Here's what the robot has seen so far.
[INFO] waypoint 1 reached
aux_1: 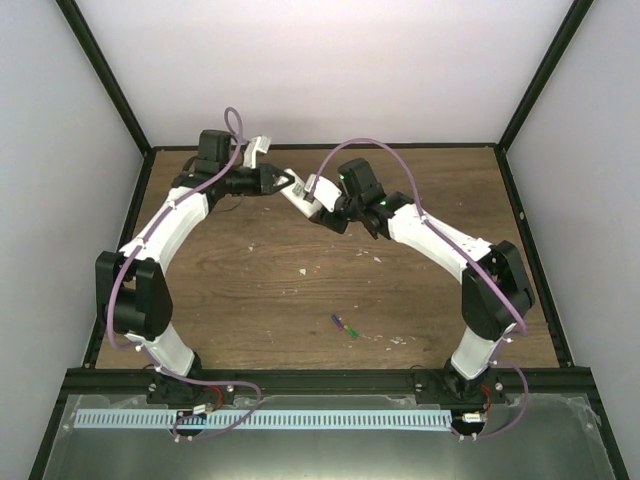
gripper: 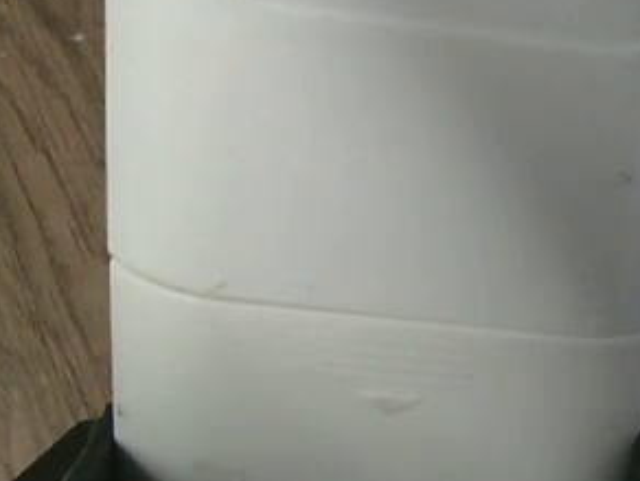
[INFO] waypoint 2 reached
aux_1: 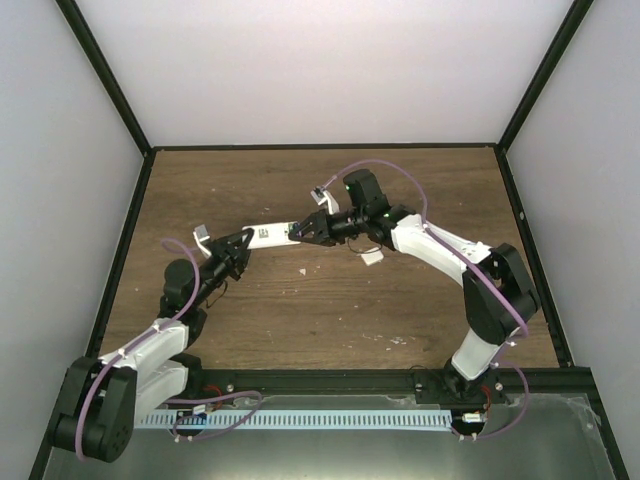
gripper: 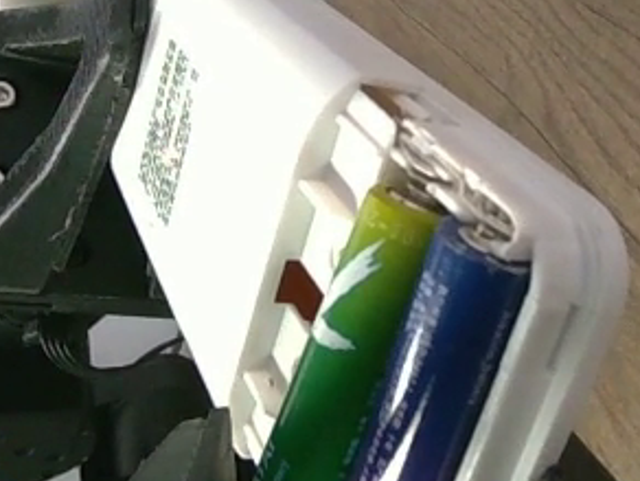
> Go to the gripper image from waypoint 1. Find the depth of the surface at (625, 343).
Maybe 7.8 cm.
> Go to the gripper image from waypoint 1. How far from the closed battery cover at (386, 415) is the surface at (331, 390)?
Looks like 0.6 cm.
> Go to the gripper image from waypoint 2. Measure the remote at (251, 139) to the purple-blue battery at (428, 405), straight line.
Just about 4.6 cm.
